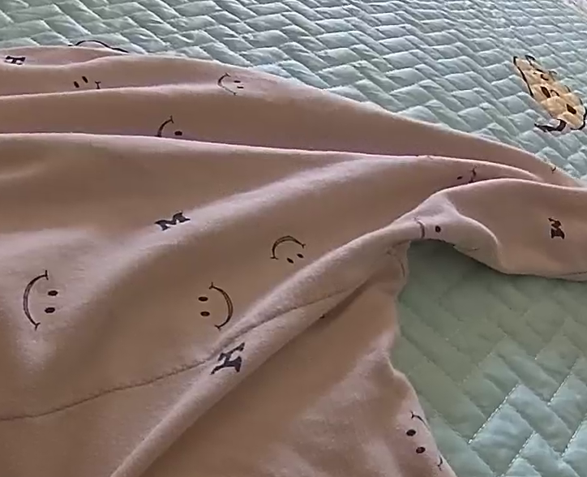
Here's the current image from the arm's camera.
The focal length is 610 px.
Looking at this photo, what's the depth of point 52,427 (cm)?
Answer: 14 centimeters
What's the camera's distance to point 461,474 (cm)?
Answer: 18 centimeters
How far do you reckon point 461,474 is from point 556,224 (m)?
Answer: 0.14 meters
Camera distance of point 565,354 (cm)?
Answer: 24 centimeters
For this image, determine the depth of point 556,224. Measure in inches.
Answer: 11 inches
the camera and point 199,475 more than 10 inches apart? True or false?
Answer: false
